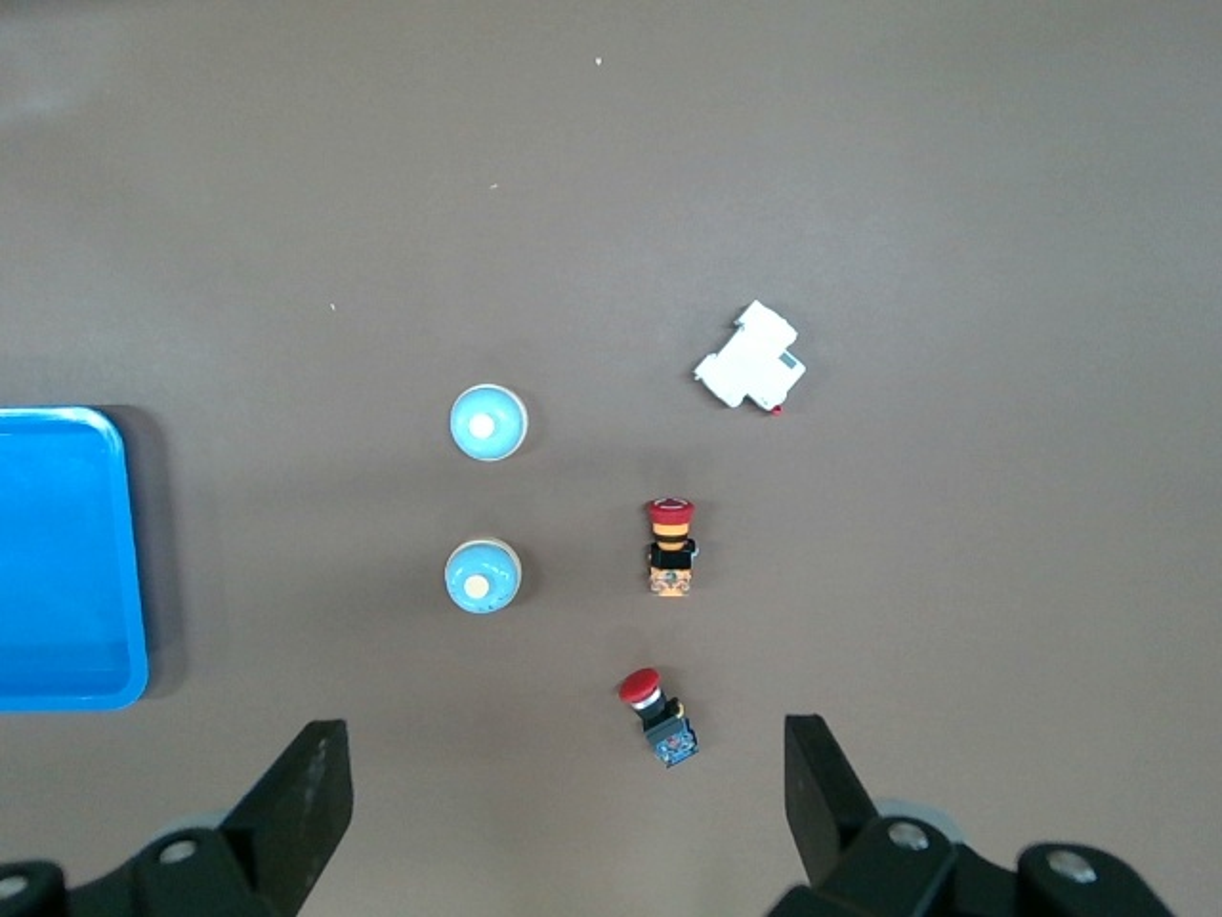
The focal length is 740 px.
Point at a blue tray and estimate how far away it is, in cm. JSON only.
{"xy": [73, 654], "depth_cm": 66.1}
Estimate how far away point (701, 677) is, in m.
0.647
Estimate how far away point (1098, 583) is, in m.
0.626
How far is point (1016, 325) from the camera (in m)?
0.600
